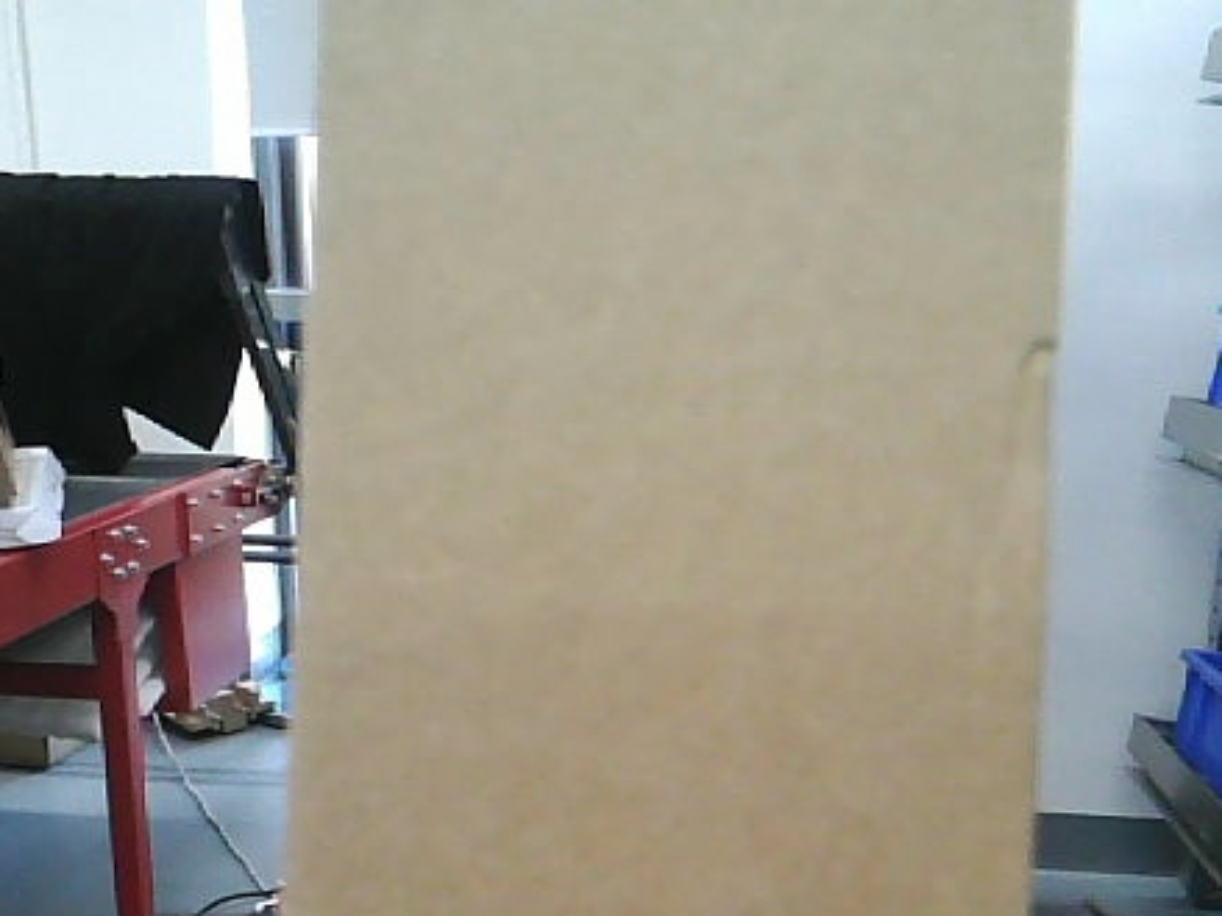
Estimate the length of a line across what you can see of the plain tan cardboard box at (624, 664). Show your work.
Physical size ≈ 4.3 cm
Edge pixels: (298, 649), (1038, 685)
Apparent size = sqrt((1038 - 298)^2 + (685 - 649)^2) = 741 px
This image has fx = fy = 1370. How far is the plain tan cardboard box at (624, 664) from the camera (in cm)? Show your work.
Distance from the camera = focal length * physical size / apparent size = 1370 * 4.3 / 741 = 8.0 cm
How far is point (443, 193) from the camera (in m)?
0.08
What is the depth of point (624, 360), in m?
0.08
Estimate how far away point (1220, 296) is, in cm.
216.4
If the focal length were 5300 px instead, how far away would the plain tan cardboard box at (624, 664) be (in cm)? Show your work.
Distance from the camera = focal length * physical size / apparent size = 5300 * 4.3 / 741 = 30.8 cm
